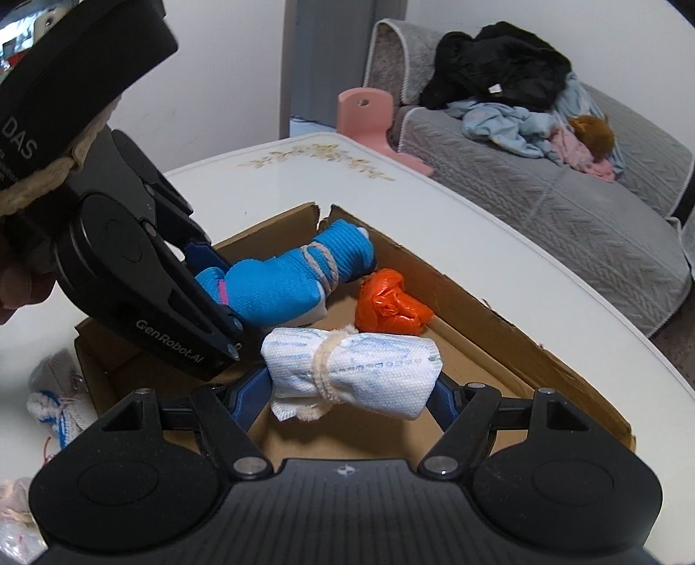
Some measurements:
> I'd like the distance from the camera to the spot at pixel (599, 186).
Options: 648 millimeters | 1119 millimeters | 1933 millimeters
648 millimeters
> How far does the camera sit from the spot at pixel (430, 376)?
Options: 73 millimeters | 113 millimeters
113 millimeters
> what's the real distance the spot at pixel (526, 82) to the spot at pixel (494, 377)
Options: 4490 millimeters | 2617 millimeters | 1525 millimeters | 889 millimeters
889 millimeters
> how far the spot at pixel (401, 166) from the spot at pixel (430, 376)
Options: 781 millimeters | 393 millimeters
393 millimeters
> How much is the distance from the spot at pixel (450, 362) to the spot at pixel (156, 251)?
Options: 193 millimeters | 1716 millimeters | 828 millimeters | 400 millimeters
193 millimeters
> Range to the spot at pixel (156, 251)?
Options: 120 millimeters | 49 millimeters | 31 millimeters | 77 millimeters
120 millimeters
